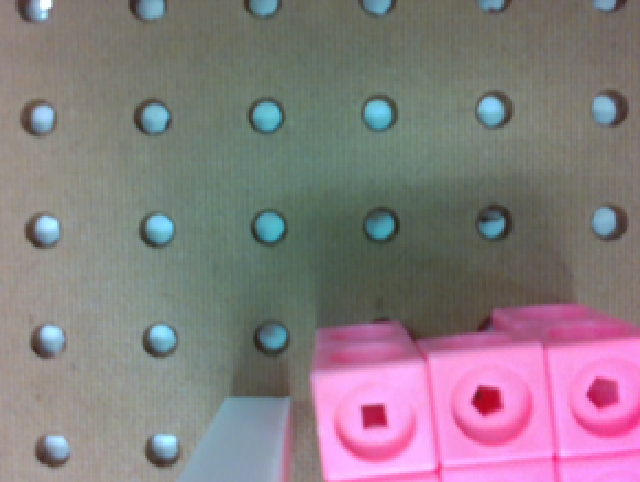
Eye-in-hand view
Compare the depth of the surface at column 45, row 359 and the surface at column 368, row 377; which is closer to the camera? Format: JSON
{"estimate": "surface at column 368, row 377"}
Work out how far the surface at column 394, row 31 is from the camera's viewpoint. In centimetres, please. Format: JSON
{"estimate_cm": 14.9}
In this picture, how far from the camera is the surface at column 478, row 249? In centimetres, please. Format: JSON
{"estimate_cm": 15.1}
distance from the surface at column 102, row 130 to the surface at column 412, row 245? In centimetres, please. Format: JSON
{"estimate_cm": 7.4}
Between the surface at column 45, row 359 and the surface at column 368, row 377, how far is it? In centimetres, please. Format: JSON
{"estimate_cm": 8.2}
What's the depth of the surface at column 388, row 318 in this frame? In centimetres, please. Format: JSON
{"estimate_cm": 15.3}
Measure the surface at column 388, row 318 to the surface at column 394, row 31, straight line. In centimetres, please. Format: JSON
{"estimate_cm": 6.4}
